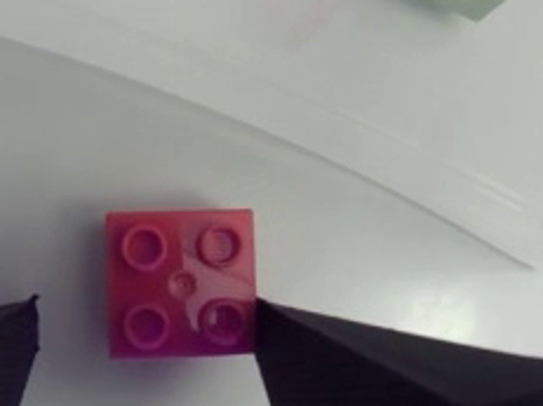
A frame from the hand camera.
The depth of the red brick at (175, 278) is 10.9 cm.
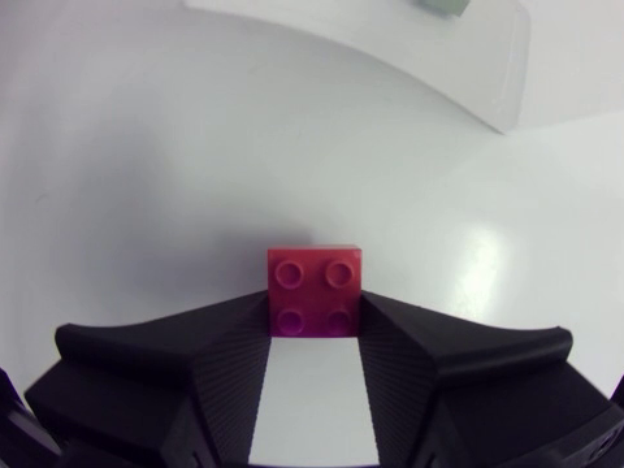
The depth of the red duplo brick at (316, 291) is 9.8 cm.
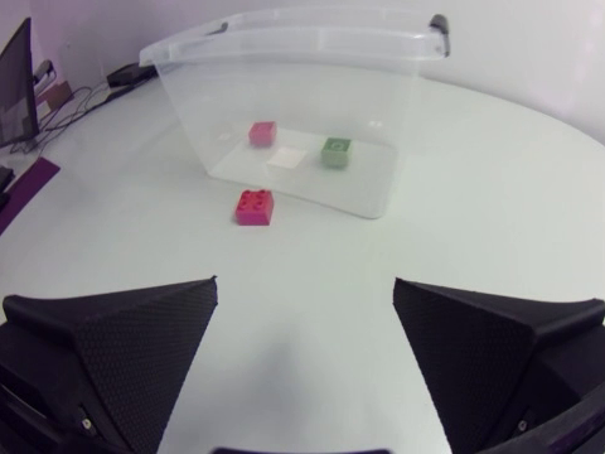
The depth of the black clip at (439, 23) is 15.7 cm.
